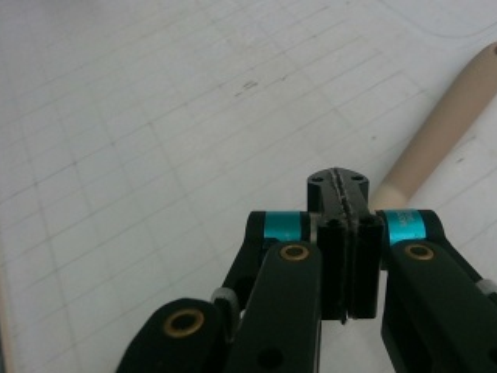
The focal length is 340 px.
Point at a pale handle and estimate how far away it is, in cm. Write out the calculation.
Position in the image: (469, 94)
Edge pixels: (429, 116), (457, 139)
Apparent span = √((457 − 429)² + (139 − 116)²) = 36 px
True span ≈ 1.8 cm
Depth = focal length × true span / apparent span = 340 × 1.8 / 36 = 17.0 cm
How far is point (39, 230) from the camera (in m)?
0.176
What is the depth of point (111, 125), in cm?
20.4
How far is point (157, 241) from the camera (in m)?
0.166
